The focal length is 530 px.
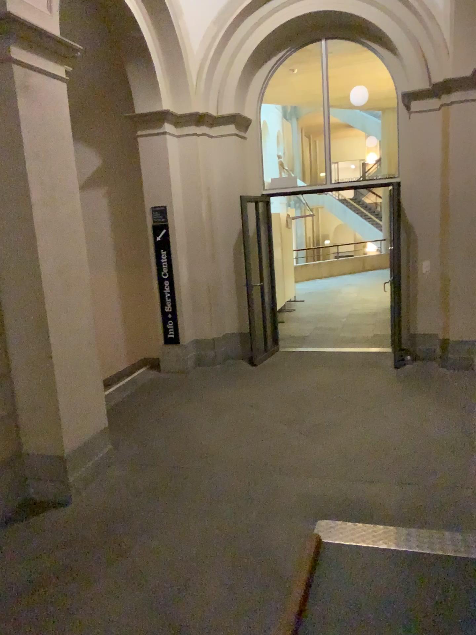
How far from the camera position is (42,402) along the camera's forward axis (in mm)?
3637

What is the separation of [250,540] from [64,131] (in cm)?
290

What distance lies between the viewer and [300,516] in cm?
328

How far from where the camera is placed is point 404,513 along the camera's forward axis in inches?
126

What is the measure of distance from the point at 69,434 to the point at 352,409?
8.43ft

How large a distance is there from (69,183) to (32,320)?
3.19 feet

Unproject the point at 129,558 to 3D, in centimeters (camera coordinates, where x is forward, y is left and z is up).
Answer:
(297, 62, -137)

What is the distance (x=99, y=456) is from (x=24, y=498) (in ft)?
2.20

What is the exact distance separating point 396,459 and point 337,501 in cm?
76

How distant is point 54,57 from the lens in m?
3.53

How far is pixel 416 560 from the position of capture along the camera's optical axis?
273cm

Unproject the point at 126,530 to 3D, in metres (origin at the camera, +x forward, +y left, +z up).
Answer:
(3.24, 0.69, -1.32)

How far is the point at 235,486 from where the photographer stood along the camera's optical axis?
146 inches

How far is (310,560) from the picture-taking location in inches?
101

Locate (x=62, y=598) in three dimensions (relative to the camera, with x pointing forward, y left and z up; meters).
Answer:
(2.71, 0.91, -1.45)

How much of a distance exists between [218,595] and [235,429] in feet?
6.82

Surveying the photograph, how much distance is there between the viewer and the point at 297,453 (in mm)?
4133

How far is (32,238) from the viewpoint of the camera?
11.3 feet
